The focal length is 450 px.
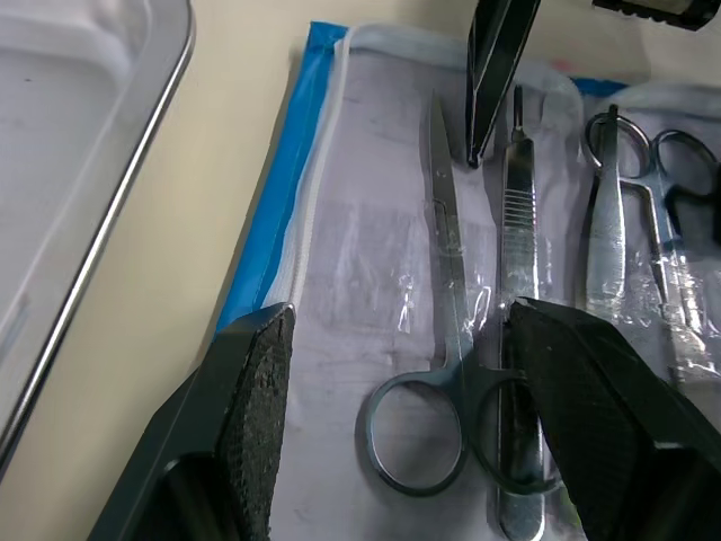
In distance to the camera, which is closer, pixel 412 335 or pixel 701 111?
pixel 412 335

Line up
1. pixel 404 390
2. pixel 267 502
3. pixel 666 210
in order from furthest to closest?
1. pixel 666 210
2. pixel 404 390
3. pixel 267 502

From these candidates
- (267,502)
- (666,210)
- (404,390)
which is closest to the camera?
(267,502)

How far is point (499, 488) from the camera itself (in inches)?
3.67

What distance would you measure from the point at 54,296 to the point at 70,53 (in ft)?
0.349

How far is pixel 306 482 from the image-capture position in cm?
9.4

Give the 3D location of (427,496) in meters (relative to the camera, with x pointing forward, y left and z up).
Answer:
(0.093, -0.014, -0.048)

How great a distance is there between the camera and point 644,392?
6.1 centimetres

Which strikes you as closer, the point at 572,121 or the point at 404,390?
the point at 404,390

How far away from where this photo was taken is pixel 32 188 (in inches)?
4.93

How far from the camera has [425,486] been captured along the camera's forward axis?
94 mm

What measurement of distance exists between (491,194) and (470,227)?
0.49 inches

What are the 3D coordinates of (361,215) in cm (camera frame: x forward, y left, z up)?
(12.2, 0.1, 1.5)

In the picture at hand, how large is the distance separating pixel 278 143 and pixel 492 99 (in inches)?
2.36

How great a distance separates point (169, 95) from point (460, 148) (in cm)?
8.2

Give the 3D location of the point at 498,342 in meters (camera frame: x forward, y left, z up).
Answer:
(0.105, -0.032, -0.017)

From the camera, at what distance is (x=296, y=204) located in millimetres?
115

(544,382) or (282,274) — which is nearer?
(544,382)

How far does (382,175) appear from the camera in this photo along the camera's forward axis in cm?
12.7

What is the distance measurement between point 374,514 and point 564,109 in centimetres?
12.8

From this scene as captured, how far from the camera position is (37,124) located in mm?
136

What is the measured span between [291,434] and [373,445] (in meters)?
0.019

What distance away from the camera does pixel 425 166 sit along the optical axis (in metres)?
0.128
